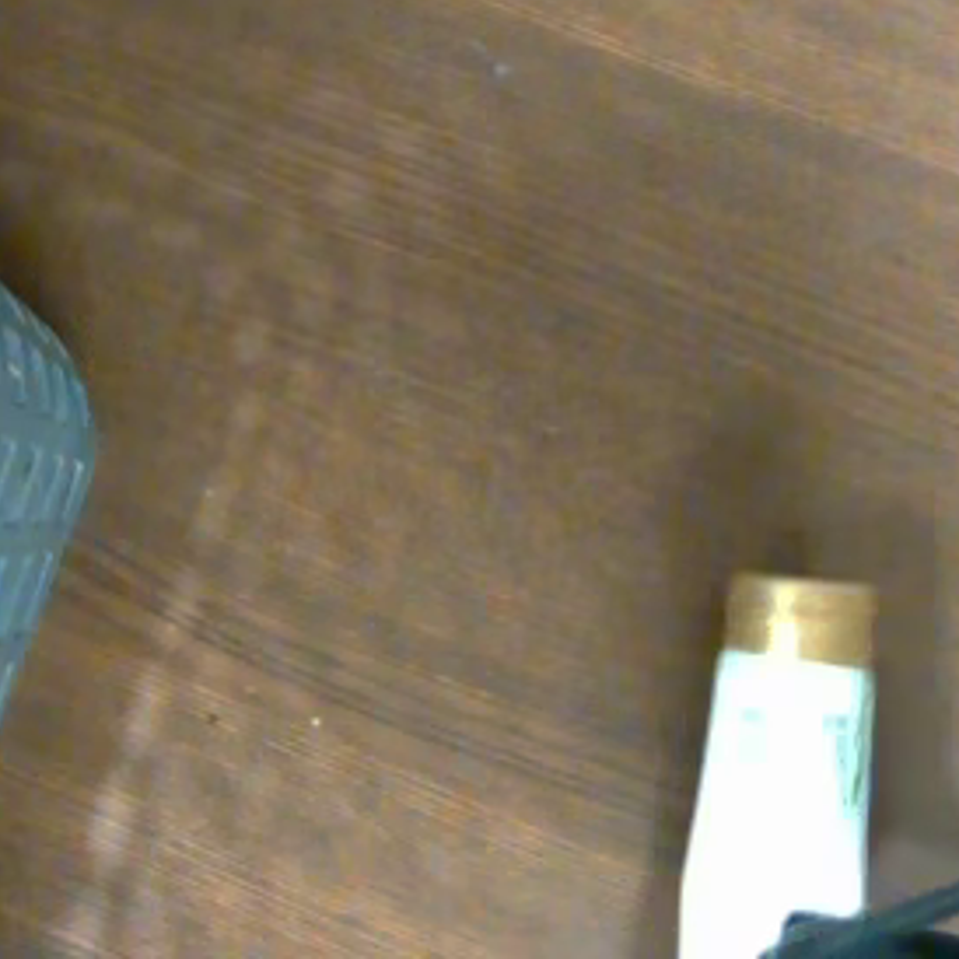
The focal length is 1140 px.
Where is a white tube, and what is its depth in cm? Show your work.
Location: (778, 834)
Edges: (704, 765), (865, 773)
Size in pixels = √((865 − 704)² + (773 − 765)²) = 161 px
True size ≈ 5.2 cm
Depth = focal length × true size ÷ size in pixels = 1140 × 5.2 ÷ 161 = 36.8 cm
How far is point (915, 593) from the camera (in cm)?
40.4
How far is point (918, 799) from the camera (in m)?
0.390
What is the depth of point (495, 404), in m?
0.422
